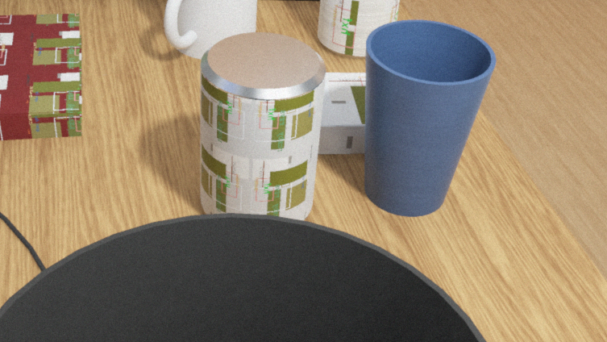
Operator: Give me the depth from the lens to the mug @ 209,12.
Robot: It's roughly 26.9 inches from the lens.
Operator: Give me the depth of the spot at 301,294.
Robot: It's roughly 15.8 inches from the lens.
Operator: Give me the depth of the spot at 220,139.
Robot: It's roughly 19.6 inches from the lens.
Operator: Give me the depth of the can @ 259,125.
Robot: It's roughly 19.0 inches from the lens.
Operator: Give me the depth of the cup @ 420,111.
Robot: It's roughly 19.9 inches from the lens.
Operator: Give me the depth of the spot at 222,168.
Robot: It's roughly 20.1 inches from the lens.
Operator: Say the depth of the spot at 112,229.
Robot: Approximately 21.1 inches.
